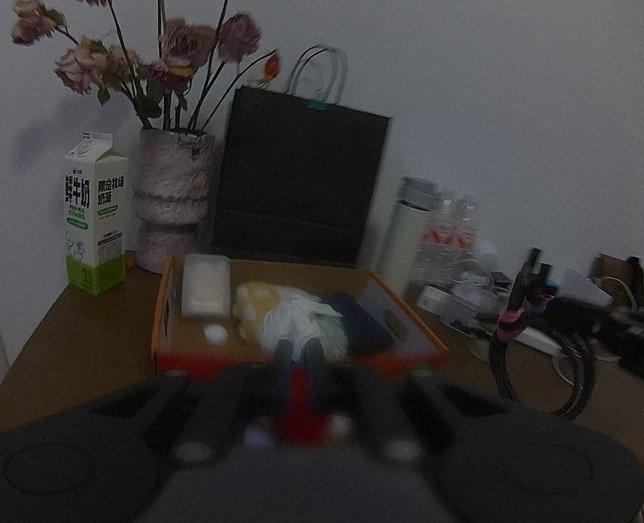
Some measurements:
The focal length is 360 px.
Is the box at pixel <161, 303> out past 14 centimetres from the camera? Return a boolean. true
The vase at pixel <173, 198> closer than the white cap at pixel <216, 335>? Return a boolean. false
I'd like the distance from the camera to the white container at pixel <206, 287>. 44.6 centimetres
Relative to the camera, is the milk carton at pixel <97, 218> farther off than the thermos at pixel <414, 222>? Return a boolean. false
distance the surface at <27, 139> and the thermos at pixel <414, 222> 75.5 centimetres
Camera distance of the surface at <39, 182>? 53.4 centimetres
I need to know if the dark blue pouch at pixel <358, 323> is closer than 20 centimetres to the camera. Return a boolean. false
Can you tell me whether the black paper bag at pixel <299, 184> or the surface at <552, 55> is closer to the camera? the black paper bag at pixel <299, 184>
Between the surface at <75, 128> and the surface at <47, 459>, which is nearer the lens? the surface at <47, 459>
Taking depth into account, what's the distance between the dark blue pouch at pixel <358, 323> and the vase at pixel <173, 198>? 33.0 centimetres
